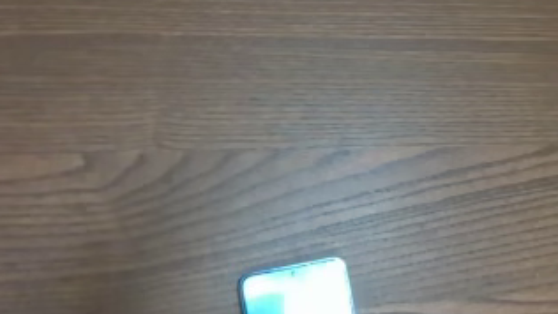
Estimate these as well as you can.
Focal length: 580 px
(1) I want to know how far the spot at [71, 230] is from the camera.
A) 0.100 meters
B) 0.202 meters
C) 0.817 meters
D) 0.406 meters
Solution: D
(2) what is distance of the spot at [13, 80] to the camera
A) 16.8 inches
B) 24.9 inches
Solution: A
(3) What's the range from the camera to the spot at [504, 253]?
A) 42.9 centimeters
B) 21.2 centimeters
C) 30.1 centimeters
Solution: A
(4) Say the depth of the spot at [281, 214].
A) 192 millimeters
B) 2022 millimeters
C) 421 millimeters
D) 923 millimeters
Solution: C
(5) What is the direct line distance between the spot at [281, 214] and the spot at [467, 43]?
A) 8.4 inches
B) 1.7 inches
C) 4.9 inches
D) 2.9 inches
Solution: A
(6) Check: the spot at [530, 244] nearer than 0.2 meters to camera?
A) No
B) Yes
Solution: A
